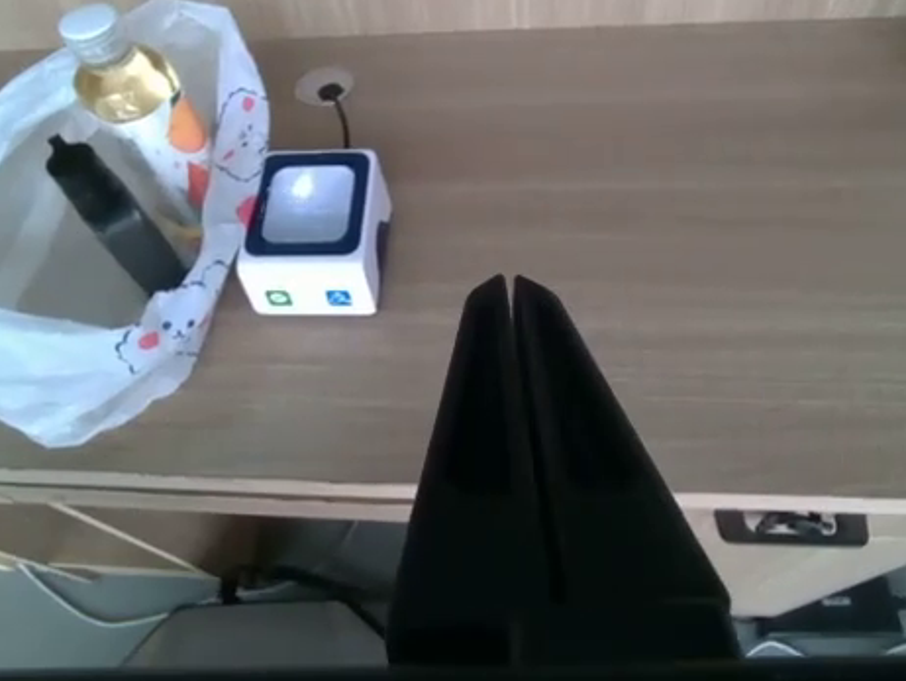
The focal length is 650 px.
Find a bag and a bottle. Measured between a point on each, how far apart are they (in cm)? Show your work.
Bag: pixel (20, 275), depth ≈ 50.7 cm
Bottle: pixel (126, 79), depth ≈ 42.4 cm
Gap across the image ≈ 17.5 cm
Depth gap = 50.7 − 42.4 = 8.3 cm
Distance = √(gap across the image² + depth gap²) = √(17.5² + 8.3²) = 19.4 cm
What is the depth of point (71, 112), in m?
0.52
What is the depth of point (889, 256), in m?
0.47
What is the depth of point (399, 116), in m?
0.60
